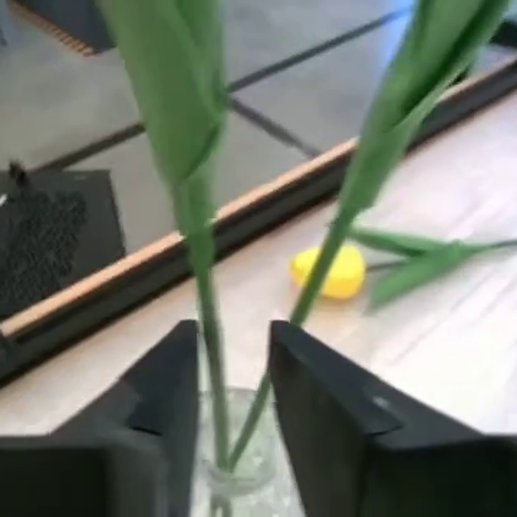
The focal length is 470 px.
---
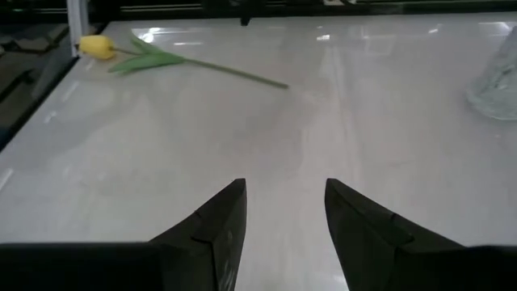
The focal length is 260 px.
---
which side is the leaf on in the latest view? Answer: Left
